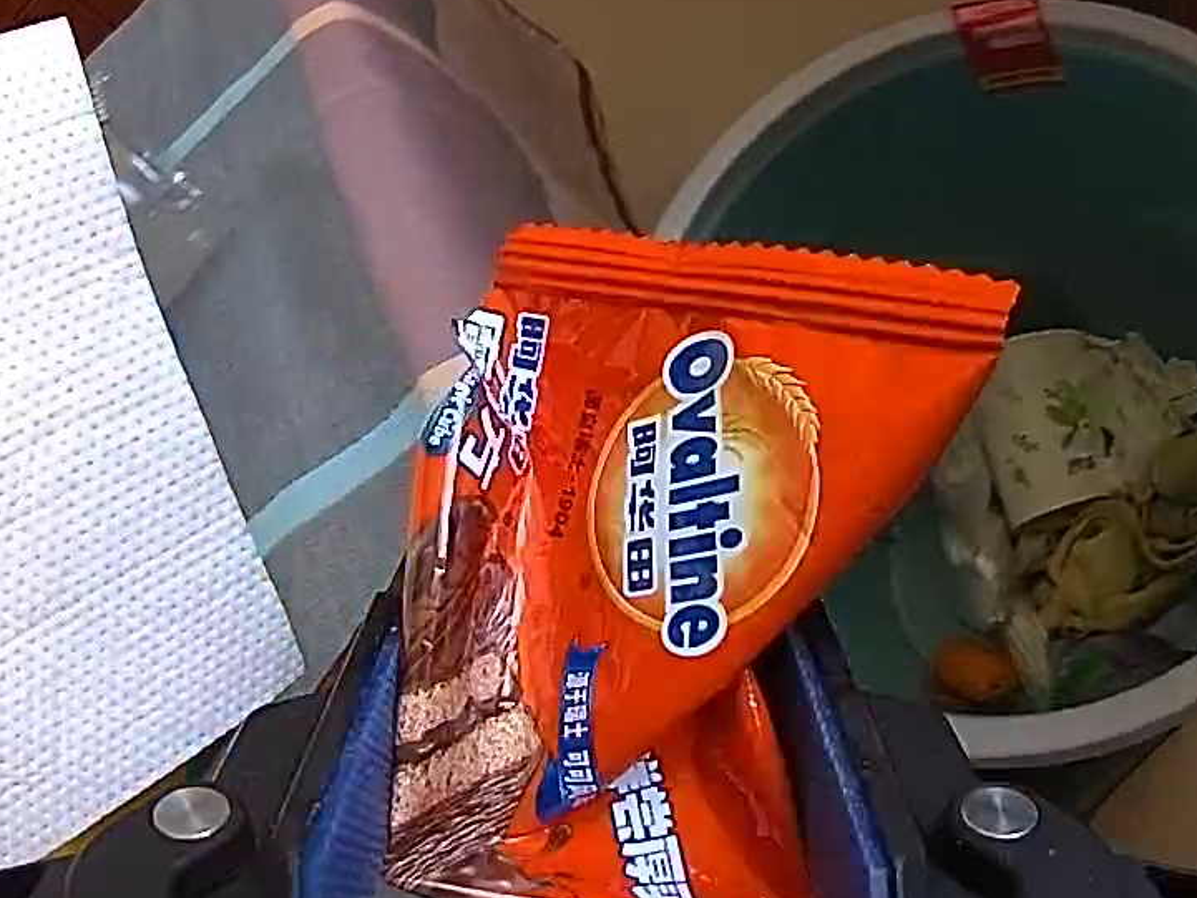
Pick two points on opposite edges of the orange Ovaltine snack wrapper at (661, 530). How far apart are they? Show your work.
True size: about 7.3 cm
Opposite edges: (549, 860), (759, 248)
Size in the image = sqrt((759 - 549)^2 + (860 - 248)^2) = 647 px
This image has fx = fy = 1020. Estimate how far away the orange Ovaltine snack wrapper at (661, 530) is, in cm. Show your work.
Depth = focal length * true size / size in the image = 1020 * 7.3 / 647 = 11.5 cm
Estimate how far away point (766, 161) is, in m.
0.343
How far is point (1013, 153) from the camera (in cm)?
35.1
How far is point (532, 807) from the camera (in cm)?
10.6
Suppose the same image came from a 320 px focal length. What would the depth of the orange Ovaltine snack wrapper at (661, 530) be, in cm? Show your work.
Depth = focal length * true size / size in the image = 320 * 7.3 / 647 = 3.6 cm
